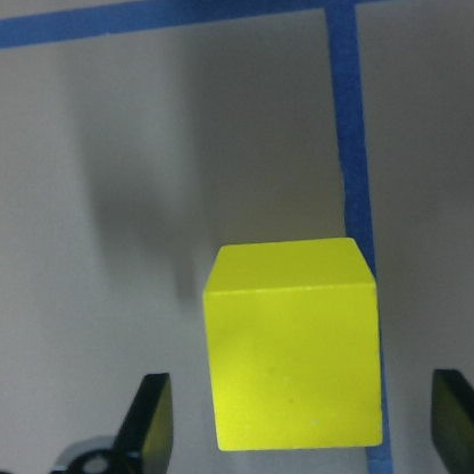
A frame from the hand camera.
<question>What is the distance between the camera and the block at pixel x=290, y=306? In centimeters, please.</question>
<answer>15.0</answer>
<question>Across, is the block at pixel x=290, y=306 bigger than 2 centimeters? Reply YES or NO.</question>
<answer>YES</answer>
